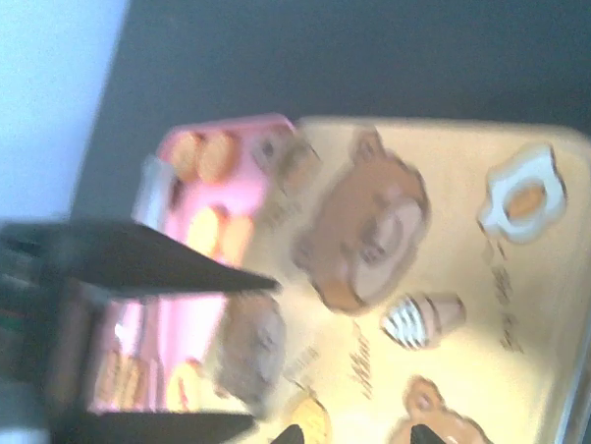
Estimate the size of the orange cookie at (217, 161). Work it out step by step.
Real span: about 4.7 cm
Edge pixels: (210, 182), (227, 133)
Apparent span = sqrt((227 - 210)^2 + (182 - 133)^2) = 52 px
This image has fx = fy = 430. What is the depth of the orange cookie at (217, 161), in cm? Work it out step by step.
Distance from the camera = focal length * real span / apparent span = 430 * 4.7 / 52 = 38.9 cm
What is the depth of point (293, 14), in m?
0.39
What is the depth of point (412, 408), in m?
0.17
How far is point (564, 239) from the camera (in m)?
0.15
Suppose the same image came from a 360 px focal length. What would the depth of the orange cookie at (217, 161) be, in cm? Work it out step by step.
Distance from the camera = focal length * real span / apparent span = 360 * 4.7 / 52 = 32.5 cm
